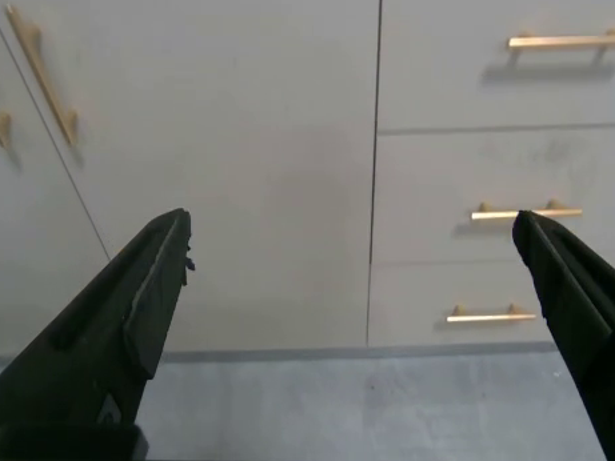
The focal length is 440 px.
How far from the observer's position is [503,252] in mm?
609

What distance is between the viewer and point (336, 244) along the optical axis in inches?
23.72

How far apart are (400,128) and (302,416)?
533 mm

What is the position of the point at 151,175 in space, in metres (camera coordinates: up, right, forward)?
(0.068, -0.191, 0.548)

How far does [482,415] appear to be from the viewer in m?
0.744

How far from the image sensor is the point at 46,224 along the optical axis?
607 mm

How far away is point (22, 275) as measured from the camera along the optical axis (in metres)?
0.671

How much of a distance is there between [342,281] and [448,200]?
0.642 ft

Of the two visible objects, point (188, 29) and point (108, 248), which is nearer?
point (188, 29)

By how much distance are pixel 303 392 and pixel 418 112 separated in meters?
0.545

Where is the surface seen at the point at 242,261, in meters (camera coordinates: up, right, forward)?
(-0.045, -0.092, 0.631)

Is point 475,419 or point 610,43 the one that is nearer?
point 610,43

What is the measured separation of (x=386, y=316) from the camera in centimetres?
69.5

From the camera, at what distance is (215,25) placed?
0.432m

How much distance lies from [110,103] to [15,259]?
0.319 m

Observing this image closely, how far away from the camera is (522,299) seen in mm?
673

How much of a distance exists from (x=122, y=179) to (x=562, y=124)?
52.9 centimetres

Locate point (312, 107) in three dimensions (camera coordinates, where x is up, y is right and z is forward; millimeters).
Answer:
(136, 7, 482)

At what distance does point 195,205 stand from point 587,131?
483mm

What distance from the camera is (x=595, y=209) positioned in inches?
22.26
